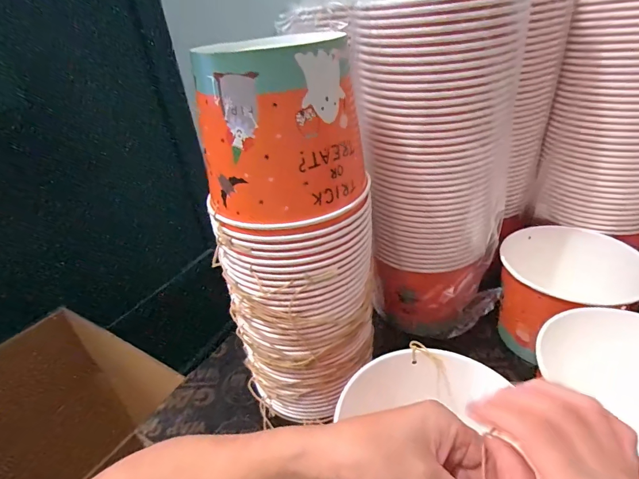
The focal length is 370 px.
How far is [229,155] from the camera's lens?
0.976ft

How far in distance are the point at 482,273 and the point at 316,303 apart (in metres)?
0.255

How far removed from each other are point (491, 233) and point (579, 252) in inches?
6.32

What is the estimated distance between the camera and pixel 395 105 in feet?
1.236

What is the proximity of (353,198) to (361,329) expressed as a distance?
0.547 ft

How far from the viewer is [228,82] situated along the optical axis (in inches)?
10.48

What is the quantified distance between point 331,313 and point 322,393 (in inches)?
4.62

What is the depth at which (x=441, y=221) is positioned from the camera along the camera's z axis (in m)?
0.420

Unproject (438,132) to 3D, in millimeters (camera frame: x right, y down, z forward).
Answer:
(123, -111, 380)

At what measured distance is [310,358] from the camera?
0.391 m

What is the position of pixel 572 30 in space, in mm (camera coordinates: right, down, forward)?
(309, -256, 450)

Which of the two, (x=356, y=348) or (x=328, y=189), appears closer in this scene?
(x=328, y=189)

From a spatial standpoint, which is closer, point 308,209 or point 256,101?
point 256,101

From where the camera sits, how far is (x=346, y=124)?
1.015ft

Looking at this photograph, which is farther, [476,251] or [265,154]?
[476,251]

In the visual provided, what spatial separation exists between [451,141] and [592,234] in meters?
0.286

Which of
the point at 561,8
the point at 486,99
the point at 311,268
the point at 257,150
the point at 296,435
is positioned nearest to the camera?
the point at 296,435

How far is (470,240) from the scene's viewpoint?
17.74 inches

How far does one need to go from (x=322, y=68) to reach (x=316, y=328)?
9.44 inches

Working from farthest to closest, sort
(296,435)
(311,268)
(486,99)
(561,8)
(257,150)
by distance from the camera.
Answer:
(561,8) → (486,99) → (311,268) → (257,150) → (296,435)

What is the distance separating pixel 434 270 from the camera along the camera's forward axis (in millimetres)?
469

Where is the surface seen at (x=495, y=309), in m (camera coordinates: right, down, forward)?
(0.251, 0.101, 0.527)

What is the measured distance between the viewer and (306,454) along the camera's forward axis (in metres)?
0.238
